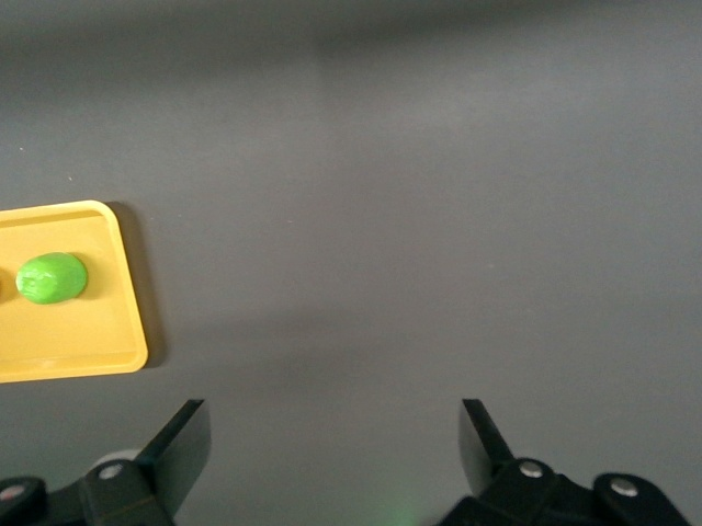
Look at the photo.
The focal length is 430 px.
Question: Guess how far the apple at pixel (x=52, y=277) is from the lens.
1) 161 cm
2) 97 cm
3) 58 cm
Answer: 3

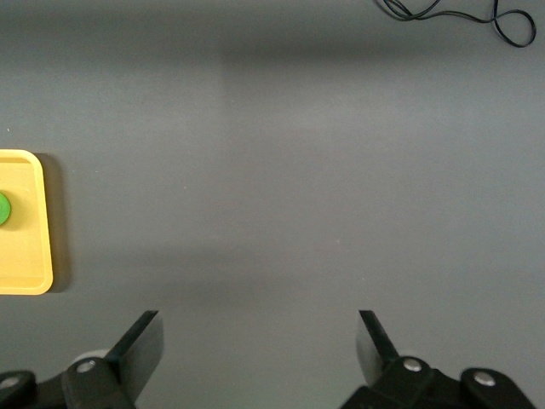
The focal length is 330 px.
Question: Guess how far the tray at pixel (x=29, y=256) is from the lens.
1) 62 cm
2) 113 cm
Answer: 1

